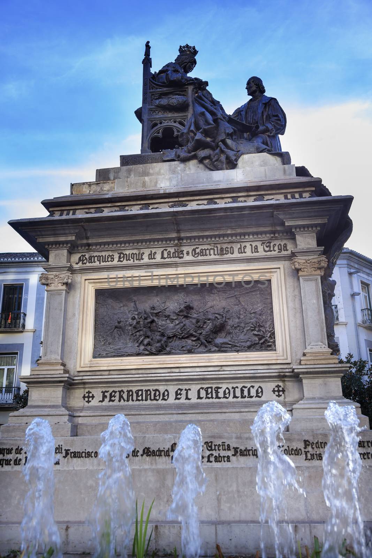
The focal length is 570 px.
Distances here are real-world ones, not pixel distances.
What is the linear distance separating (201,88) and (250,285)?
17.4ft

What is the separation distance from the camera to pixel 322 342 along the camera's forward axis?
9195 millimetres

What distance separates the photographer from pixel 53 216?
36.1 feet

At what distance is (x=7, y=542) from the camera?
743 centimetres

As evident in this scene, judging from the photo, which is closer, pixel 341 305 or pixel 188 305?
pixel 188 305

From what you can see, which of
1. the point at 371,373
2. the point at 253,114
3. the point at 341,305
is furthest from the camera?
the point at 341,305

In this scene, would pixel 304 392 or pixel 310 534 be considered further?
pixel 304 392

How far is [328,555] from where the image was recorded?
603 cm

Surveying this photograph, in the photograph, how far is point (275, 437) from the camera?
8.05 metres

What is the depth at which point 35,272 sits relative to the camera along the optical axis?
108 ft

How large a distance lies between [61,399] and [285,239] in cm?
481

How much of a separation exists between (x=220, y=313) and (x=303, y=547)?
4166 millimetres

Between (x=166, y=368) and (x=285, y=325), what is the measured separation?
2139 mm

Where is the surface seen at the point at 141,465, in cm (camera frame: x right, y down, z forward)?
(-65, 273, 830)

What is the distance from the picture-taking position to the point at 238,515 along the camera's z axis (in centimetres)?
766

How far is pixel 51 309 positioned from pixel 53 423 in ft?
6.81

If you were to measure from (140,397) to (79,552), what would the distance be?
2793 millimetres

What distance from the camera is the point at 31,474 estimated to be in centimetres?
821

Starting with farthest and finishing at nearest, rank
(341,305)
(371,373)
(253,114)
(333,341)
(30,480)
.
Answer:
(341,305), (371,373), (253,114), (333,341), (30,480)

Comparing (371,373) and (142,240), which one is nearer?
(142,240)

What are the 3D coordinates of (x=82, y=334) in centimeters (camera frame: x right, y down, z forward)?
(-185, 99, 1012)

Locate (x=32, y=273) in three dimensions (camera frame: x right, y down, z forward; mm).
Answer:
(-8877, -334, 32875)

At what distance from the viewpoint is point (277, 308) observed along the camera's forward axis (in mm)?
9820
